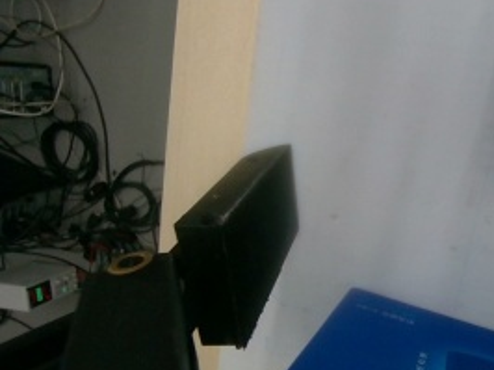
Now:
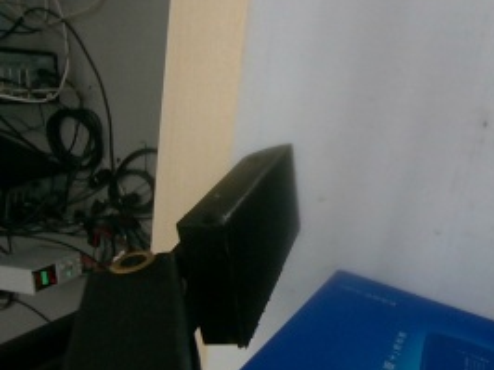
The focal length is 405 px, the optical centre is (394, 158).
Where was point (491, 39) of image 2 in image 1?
out of view
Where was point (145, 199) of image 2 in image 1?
[143, 212]
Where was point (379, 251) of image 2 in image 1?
[395, 268]
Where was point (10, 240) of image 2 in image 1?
[3, 257]
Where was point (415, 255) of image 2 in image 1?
[431, 272]
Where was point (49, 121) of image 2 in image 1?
[43, 135]
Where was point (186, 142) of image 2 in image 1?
[194, 159]
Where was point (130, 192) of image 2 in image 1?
[127, 205]
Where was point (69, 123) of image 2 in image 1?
[64, 136]
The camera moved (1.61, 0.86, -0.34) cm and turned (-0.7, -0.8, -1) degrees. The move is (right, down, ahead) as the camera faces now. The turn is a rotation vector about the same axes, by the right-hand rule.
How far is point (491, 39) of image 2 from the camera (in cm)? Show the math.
In image 1: out of view, so can't triangulate
Depth: about 29.2 cm
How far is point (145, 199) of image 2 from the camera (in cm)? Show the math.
In image 1: (143, 212)
Lens distortion: small
Without the rotation = (143, 212) rotated by (0.7, 0.8, 1) degrees = (150, 202)
Disparity in x = 150 - 145 = 5 px, too small to triangulate
Depth: about 118.4 cm
